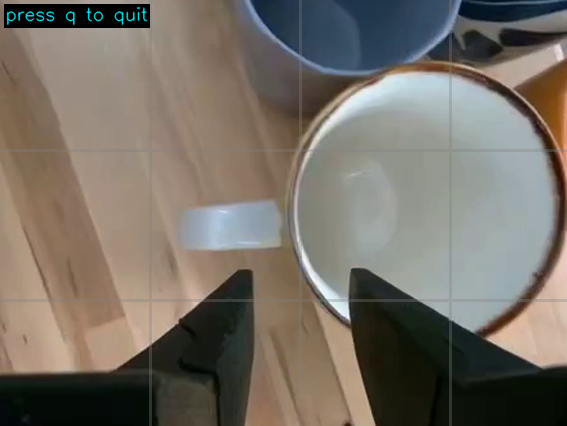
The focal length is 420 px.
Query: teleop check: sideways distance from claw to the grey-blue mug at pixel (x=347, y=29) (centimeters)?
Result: right 4
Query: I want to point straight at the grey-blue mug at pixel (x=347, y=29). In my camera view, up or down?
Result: up
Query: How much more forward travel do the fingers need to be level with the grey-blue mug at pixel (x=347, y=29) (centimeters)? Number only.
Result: 17
